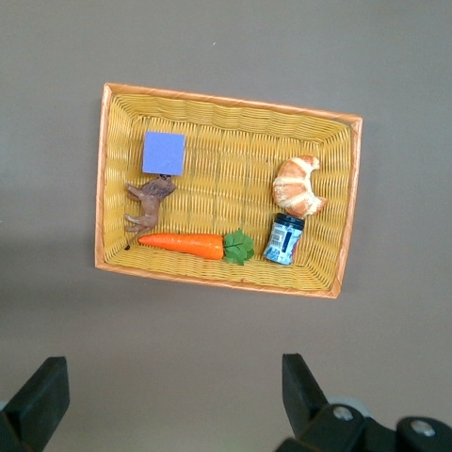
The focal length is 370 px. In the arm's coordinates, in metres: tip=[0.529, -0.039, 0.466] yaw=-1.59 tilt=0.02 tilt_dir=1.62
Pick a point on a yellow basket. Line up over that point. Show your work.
Yellow basket: pixel (103, 180)
Spot straight below the gripper: (197, 232)
Error right in the picture ~ -0.138 m
Error up in the picture ~ 0.087 m
Picture right, in the arm's axes = (cos(yaw), sin(yaw)) = (cos(-1.59), sin(-1.59)) = (-0.019, -1.000)
Picture up, in the arm's axes = (-sin(yaw), cos(yaw)) = (1.000, -0.019)
Move = error right * picture right + error up * picture up = -0.138 * (-0.019, -1.000) + 0.087 * (1.000, -0.019) = (0.090, 0.136) m
Goal = tip + move = (0.529, -0.039) + (0.090, 0.136) = (0.619, 0.097) m
Length of the move = sqrt(0.090**2 + 0.136**2) = 0.163 m
Lined up before moving (within 0.02 m)? 0.163 >= 0.02, so no
